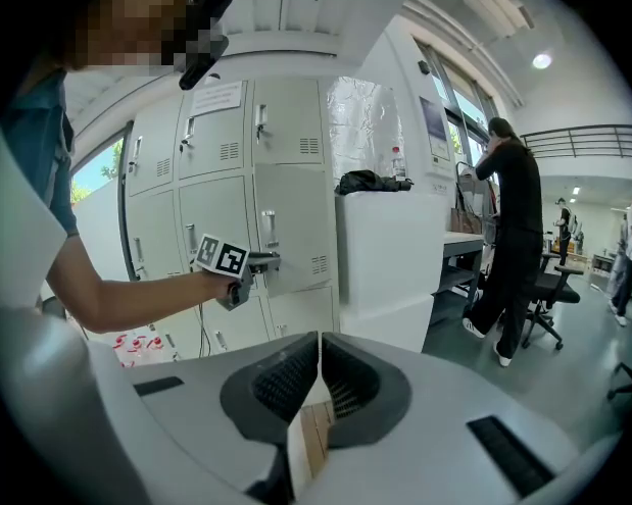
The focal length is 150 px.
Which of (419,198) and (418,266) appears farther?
(418,266)

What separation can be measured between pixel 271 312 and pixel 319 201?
1.615ft

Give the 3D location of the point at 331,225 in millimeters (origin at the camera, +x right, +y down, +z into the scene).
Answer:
(59, -103, 591)

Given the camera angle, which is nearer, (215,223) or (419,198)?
(215,223)

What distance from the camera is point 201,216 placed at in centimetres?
49.5

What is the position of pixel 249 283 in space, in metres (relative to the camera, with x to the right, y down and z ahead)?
(-0.159, 0.073, 0.350)

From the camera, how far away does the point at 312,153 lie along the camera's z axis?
20.92 inches

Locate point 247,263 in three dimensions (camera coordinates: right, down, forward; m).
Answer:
(-0.158, 0.026, 0.339)

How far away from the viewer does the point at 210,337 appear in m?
0.59

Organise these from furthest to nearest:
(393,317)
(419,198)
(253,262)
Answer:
1. (393,317)
2. (419,198)
3. (253,262)

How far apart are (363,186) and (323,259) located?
0.33 m

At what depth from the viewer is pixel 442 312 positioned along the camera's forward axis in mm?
1025

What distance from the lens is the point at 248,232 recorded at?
543 millimetres

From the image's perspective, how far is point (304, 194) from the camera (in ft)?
1.80

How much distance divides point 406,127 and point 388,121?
2.377 feet

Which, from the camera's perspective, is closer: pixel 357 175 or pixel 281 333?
pixel 357 175

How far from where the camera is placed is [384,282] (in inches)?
24.66

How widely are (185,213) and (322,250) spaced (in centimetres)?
55.5

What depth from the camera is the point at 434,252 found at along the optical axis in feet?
2.17

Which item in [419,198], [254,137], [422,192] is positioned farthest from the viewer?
[422,192]

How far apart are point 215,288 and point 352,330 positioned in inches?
21.85

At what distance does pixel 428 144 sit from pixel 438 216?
1.10m

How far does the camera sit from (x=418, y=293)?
68.3 cm
